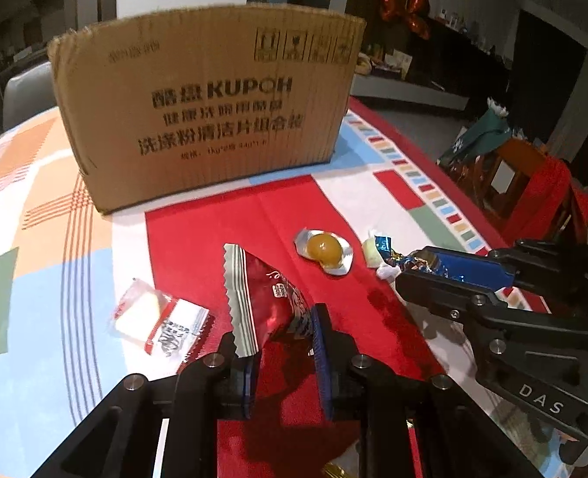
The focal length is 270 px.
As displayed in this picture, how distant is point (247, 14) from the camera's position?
0.398ft

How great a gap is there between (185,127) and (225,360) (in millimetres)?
160

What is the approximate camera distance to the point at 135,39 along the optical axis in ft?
0.336

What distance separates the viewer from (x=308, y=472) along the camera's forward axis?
0.103 metres

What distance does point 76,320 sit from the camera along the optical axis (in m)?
0.130

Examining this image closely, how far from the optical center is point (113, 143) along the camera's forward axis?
14.6cm

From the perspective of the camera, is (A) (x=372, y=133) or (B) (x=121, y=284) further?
(A) (x=372, y=133)

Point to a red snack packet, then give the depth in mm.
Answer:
[266, 295], 83 mm

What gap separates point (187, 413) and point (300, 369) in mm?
99

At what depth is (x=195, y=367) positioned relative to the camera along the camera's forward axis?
0.236 ft

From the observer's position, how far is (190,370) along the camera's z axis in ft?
0.230

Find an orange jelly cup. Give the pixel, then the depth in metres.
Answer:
(325, 247), 0.182 metres

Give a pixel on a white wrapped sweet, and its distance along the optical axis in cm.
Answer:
[160, 324], 13.5 cm

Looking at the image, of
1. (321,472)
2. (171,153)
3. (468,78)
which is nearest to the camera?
(321,472)

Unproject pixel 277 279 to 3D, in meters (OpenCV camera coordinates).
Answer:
(-0.006, 0.014, 0.088)

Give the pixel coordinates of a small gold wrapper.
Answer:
(341, 476)

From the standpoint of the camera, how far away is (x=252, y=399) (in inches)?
2.75

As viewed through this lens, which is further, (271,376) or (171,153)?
(171,153)

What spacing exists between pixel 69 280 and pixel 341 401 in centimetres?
19.8

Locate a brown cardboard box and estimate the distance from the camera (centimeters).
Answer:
(208, 99), 16.0 centimeters

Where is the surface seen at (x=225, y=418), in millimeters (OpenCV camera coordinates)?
(-20, 54, 65)

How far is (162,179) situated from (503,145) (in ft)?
1.847
